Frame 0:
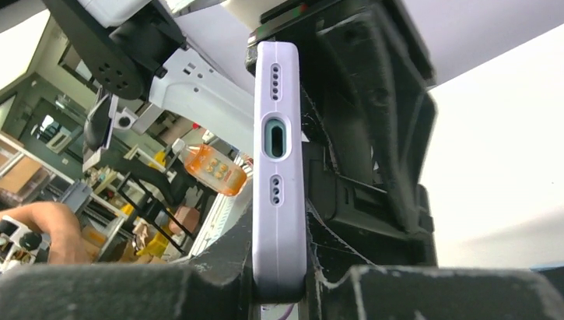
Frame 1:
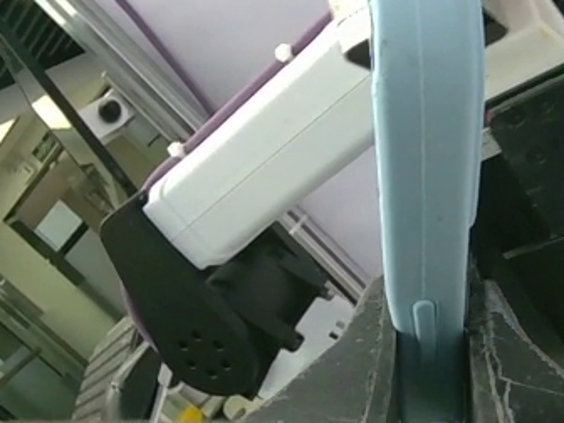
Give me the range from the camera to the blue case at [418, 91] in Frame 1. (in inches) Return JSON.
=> {"estimate_in": 3.4}
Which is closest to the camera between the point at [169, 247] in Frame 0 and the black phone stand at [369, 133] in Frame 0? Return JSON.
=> {"estimate": "black phone stand at [369, 133] in Frame 0"}
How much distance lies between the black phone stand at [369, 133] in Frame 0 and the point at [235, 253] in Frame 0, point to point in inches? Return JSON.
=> {"estimate_in": 4.2}
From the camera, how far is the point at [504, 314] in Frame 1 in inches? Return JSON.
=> {"estimate_in": 4.5}
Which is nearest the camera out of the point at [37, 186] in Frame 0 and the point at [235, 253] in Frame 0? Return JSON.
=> {"estimate": "point at [235, 253] in Frame 0"}
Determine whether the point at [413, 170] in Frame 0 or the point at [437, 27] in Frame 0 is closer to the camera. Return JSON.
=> {"estimate": "point at [413, 170] in Frame 0"}
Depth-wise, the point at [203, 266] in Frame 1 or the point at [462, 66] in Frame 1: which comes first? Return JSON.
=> {"estimate": "point at [462, 66] in Frame 1"}
